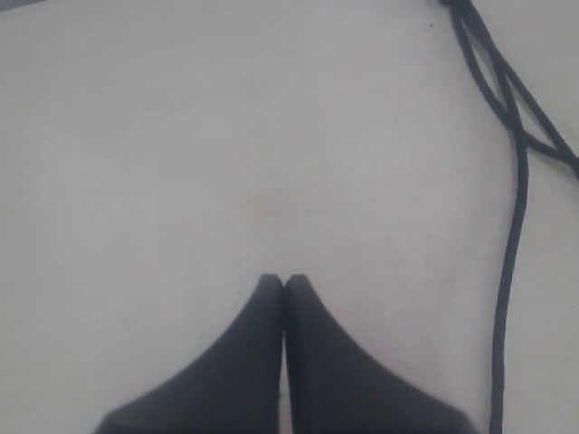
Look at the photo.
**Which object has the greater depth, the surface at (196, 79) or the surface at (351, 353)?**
The surface at (196, 79).

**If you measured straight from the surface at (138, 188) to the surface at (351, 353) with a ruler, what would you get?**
30.3 cm.

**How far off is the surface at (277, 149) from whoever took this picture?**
35.2 cm.

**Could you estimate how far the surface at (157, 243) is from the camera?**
32.8 cm.

